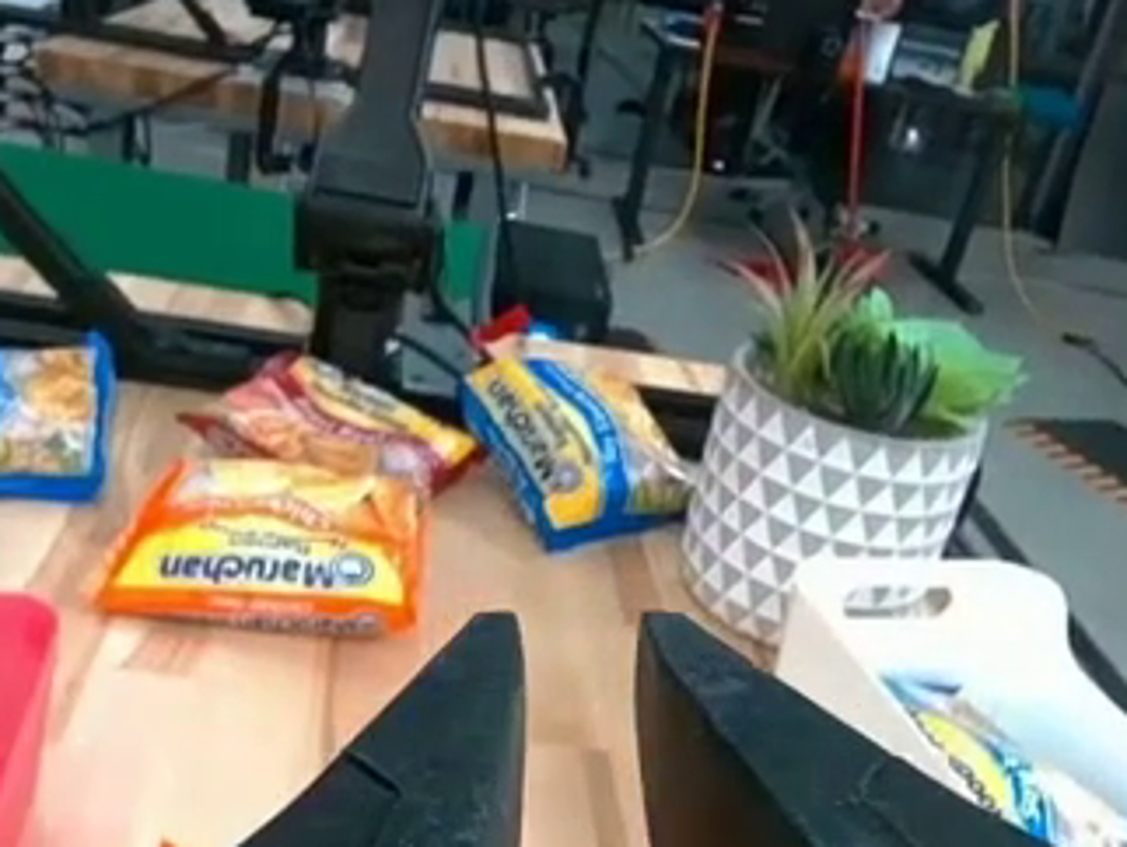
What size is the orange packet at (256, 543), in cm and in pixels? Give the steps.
Physical span ≈ 13.8 cm
Edge pixels: (129, 530), (422, 560)
Apparent span = √((422 − 129)² + (560 − 530)²) = 295 px
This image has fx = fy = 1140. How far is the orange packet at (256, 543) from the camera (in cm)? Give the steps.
Depth = focal length × physical span / apparent span = 1140 × 13.8 / 295 = 53.3 cm
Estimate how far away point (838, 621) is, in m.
0.458
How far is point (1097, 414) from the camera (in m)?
4.021
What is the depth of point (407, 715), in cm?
8.1
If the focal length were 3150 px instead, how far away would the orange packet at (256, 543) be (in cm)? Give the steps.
Depth = focal length × physical span / apparent span = 3150 × 13.8 / 295 = 147.4 cm
